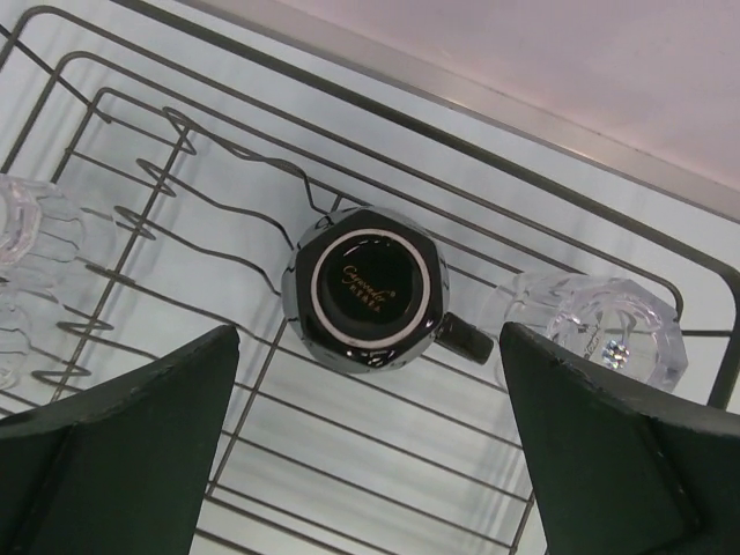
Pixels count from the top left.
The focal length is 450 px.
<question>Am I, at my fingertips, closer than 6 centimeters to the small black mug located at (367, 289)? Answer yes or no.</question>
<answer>yes</answer>
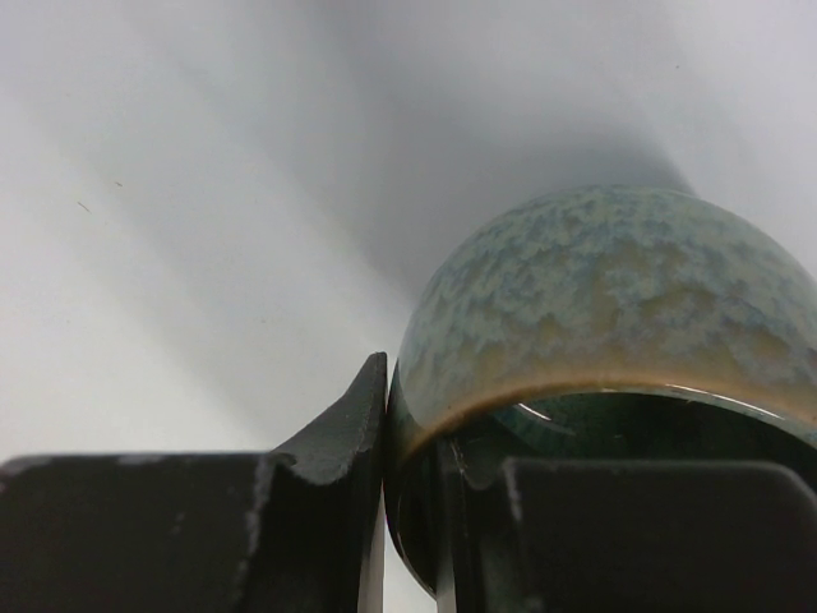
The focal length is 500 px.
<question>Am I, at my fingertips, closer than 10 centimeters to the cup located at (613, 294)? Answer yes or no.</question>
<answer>yes</answer>
